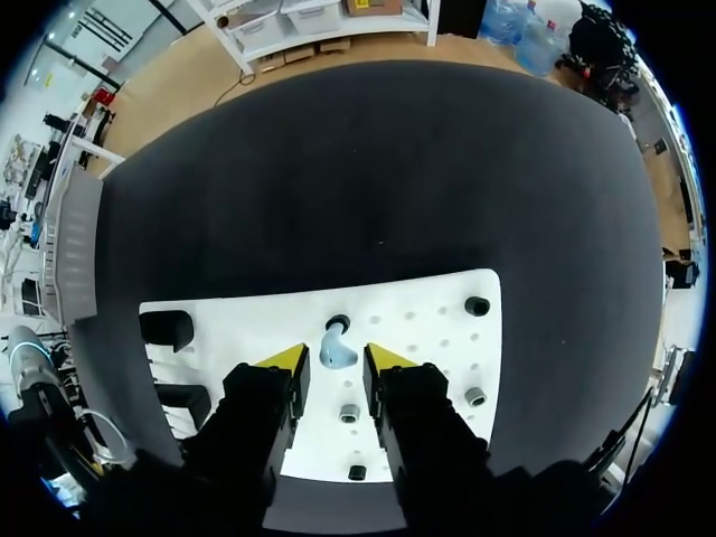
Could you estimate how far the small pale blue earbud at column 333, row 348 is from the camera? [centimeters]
10.1 cm
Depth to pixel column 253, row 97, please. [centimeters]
16.7 cm
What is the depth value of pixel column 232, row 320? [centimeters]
14.5 cm
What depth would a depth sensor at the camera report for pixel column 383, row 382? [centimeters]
8.0 cm
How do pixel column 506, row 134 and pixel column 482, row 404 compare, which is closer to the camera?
Pixel column 482, row 404
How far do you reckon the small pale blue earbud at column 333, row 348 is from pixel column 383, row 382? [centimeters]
2.9 cm
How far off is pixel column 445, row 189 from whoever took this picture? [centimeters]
13.6 cm
